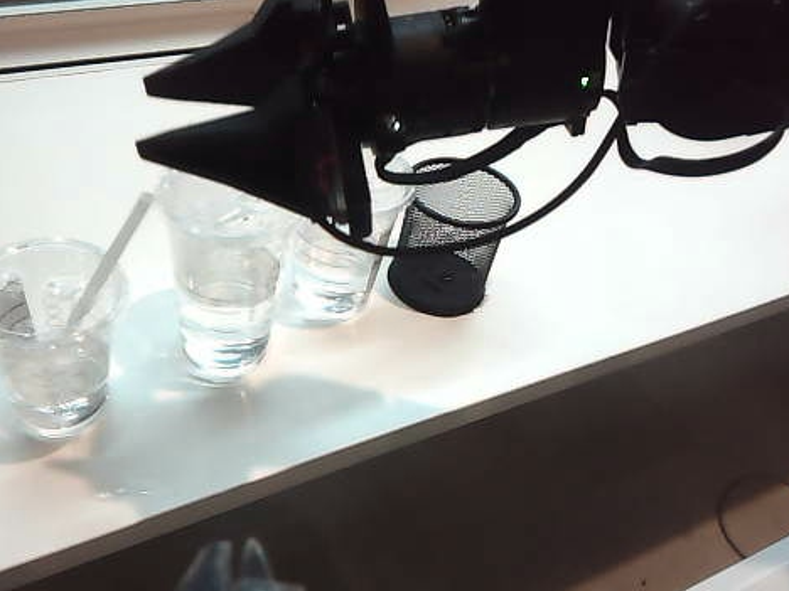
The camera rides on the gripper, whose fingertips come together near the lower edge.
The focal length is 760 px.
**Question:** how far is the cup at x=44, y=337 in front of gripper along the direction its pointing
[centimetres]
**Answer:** 29.1 centimetres

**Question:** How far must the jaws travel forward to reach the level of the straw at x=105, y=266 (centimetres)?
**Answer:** 33.2 centimetres

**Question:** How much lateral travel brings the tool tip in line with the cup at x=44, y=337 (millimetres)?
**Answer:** 142 millimetres to the left

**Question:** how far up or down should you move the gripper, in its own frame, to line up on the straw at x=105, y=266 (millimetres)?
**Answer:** 139 millimetres down

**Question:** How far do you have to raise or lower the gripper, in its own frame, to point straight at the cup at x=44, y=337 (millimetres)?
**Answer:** 162 millimetres down

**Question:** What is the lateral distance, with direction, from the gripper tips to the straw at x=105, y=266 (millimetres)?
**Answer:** 115 millimetres to the left

